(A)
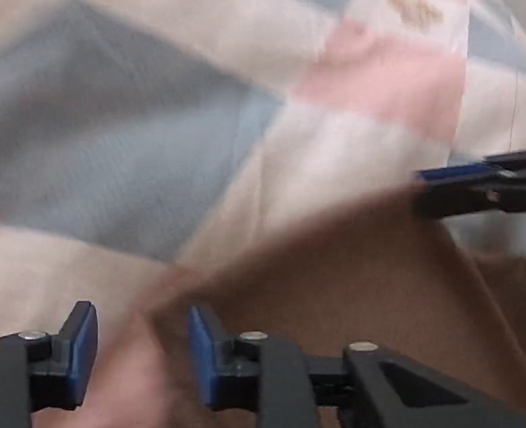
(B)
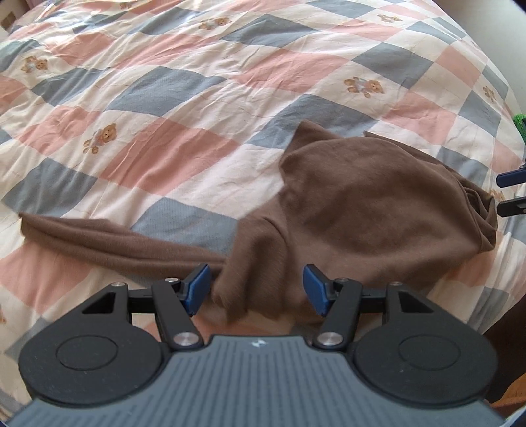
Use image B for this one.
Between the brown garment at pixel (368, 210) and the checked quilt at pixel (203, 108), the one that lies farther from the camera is the checked quilt.
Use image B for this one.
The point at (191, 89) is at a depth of 0.382m.
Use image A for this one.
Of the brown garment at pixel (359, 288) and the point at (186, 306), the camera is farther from the brown garment at pixel (359, 288).
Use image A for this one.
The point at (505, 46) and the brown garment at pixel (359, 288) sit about 0.438m from each other.
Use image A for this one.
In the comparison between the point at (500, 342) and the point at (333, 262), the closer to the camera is the point at (333, 262).
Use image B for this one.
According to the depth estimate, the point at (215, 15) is 0.462m from the camera.
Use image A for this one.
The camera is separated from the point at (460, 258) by 0.272m.
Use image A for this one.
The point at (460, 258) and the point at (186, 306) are 0.167m apart.
